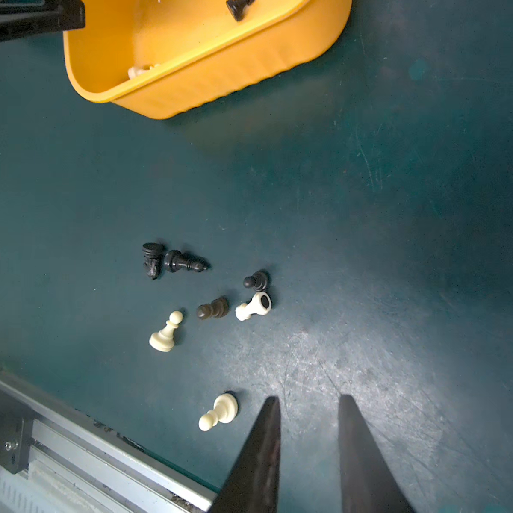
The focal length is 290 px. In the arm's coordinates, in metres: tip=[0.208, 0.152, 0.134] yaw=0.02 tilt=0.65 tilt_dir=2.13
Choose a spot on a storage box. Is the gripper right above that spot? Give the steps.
Storage box: at (217, 66)
Going straight down, the gripper lands at: (364, 339)
Offset right in the image ≈ -0.095 m
Offset up in the image ≈ 0.186 m
Image right, in the arm's axes = (cos(yaw), sin(yaw)) = (cos(0.02), sin(0.02)) = (1.000, 0.020)
Image up, in the arm's axes = (-sin(yaw), cos(yaw)) = (-0.020, 1.000)
Move = offset right × image right + offset up × image up = -0.095 × (1.000, 0.020) + 0.186 × (-0.020, 1.000) = (-0.099, 0.184) m
Goal = tip + move = (0.208, 0.152) + (-0.099, 0.184) = (0.109, 0.336) m
Length of the move = √((-0.099)² + 0.184²) = 0.209 m
Lined up (within 0.02 m)? 0.209 ≥ 0.02, so no
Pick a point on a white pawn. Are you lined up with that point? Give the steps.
White pawn: at (218, 411)
Going straight down, the gripper lands at: (364, 339)
Offset right in the image ≈ -0.119 m
Offset up in the image ≈ -0.062 m
Image right, in the arm's axes = (cos(yaw), sin(yaw)) = (cos(0.02), sin(0.02)) = (1.000, 0.020)
Image up, in the arm's axes = (-sin(yaw), cos(yaw)) = (-0.020, 1.000)
Move = offset right × image right + offset up × image up = -0.119 × (1.000, 0.020) + (-0.062) × (-0.020, 1.000) = (-0.118, -0.064) m
Goal = tip + move = (0.208, 0.152) + (-0.118, -0.064) = (0.090, 0.088) m
Length of the move = √((-0.118)² + (-0.064)²) = 0.134 m
Lined up (within 0.02 m)? 0.134 ≥ 0.02, so no
